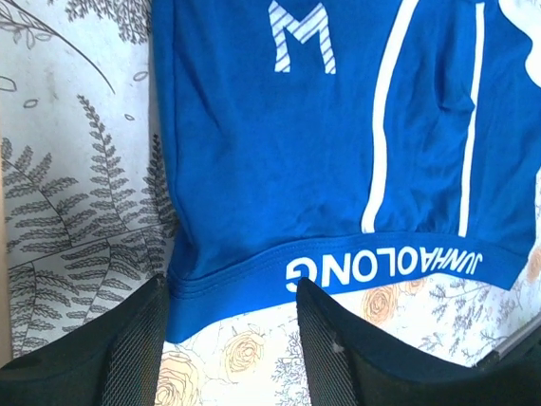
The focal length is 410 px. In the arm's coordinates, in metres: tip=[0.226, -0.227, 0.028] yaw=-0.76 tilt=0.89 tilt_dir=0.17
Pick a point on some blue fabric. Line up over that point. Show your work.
Blue fabric: at (269, 138)
Where the gripper would land: (207, 272)
Offset right in the image ≈ 0.030 m
Offset up in the image ≈ 0.052 m
Image right, in the arm's axes = (cos(yaw), sin(yaw)) = (cos(-0.76), sin(-0.76)) = (0.725, -0.689)
Image up, in the arm's axes = (-sin(yaw), cos(yaw)) = (0.689, 0.725)
Move = offset right · image right + offset up · image up = 0.030 · (0.725, -0.689) + 0.052 · (0.689, 0.725) = (0.058, 0.017) m
Target = tip + move = (0.226, -0.227) + (0.058, 0.017) = (0.284, -0.210) m
Length of the move = √(0.058² + 0.017²) = 0.060 m
Lined up already (within 0.02 m)? 0.060 ≥ 0.02, so no
